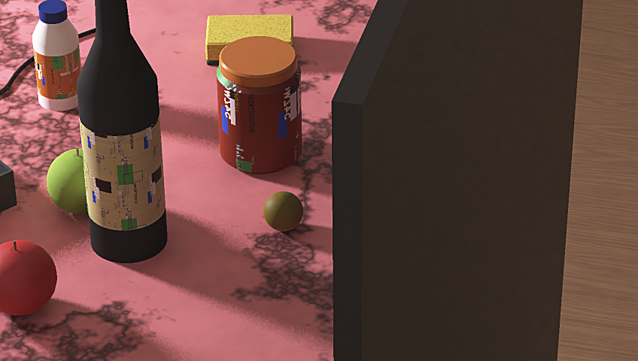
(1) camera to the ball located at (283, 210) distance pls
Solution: The estimated depth of the ball located at (283, 210) from the camera is 2.1 m.
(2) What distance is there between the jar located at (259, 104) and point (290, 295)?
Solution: The distance of the jar located at (259, 104) from point (290, 295) is about 0.2 m.
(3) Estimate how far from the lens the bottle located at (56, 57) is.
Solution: The picture puts the bottle located at (56, 57) at a depth of 2.2 m.
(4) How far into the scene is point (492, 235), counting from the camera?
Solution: Judging by eye, point (492, 235) is 2.0 m from the camera.
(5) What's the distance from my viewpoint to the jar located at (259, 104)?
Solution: The z-distance from the camera to the jar located at (259, 104) is 2.1 m.
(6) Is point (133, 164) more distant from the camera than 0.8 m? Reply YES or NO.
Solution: YES.
